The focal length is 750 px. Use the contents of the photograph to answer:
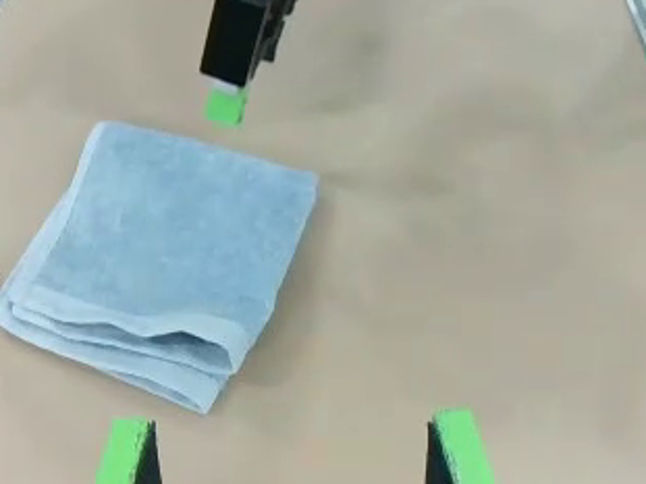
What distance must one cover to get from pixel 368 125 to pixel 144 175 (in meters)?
0.176

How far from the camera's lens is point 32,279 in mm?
496

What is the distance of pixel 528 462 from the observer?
449 mm

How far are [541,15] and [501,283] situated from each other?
29.2 cm

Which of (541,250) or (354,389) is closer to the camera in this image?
(354,389)

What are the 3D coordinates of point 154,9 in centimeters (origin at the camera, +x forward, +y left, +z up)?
(64.1, 14.9, 20.9)

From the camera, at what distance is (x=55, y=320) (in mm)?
482

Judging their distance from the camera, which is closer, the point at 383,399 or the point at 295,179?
the point at 383,399

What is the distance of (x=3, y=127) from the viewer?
1.861ft

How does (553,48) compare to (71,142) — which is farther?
(553,48)

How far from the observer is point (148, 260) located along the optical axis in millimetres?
508

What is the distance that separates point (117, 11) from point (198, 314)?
0.314m

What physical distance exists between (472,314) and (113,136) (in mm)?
299

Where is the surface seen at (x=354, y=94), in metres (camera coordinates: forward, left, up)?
(0.595, -0.025, 0.118)

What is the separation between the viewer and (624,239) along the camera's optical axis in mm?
537

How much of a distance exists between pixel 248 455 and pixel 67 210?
0.734ft

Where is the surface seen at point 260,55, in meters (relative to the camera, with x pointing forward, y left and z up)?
(0.422, 0.035, 0.107)

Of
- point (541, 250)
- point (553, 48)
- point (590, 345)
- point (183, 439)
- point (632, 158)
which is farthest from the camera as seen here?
point (553, 48)

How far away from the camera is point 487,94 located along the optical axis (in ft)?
1.978

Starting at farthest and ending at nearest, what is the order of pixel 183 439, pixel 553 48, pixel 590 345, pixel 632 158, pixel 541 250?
1. pixel 553 48
2. pixel 632 158
3. pixel 541 250
4. pixel 590 345
5. pixel 183 439

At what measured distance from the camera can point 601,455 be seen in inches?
17.78

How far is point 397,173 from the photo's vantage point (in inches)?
21.93

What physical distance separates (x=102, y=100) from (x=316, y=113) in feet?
0.567
